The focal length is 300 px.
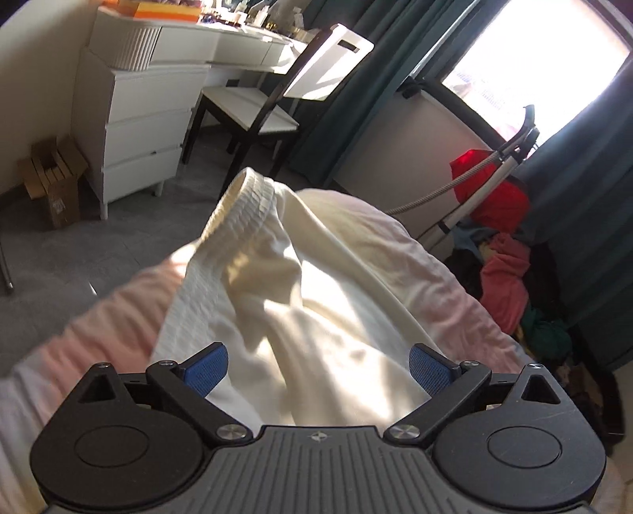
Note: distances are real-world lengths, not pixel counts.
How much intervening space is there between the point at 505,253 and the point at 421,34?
1.188 meters

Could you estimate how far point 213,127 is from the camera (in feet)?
5.174

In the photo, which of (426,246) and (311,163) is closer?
(426,246)

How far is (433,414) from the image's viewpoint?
67 millimetres

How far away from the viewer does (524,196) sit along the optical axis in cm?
100.8

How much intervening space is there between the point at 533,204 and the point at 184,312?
1570mm

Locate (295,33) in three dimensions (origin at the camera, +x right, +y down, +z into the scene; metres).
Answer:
(-0.107, -1.150, 1.063)

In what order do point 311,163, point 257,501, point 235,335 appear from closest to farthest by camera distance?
point 257,501 < point 235,335 < point 311,163

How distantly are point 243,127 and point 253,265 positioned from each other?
0.974m

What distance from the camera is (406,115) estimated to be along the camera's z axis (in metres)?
1.416

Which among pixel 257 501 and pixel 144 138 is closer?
pixel 257 501

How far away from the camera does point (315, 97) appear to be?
1093 millimetres

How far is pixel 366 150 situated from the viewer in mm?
1624

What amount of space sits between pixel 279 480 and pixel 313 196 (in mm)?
533

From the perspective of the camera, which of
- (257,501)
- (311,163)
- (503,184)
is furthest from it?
(311,163)

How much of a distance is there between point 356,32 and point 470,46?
25.62 inches

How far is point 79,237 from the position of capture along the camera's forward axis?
84.8cm

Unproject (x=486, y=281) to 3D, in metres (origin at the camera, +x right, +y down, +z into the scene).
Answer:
(0.750, 0.033, 1.172)

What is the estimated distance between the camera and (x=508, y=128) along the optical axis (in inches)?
47.98

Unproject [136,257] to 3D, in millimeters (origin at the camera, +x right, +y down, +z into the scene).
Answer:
(-675, -62, 954)

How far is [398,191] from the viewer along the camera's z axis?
5.395 feet

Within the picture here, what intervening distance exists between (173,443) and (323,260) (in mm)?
378
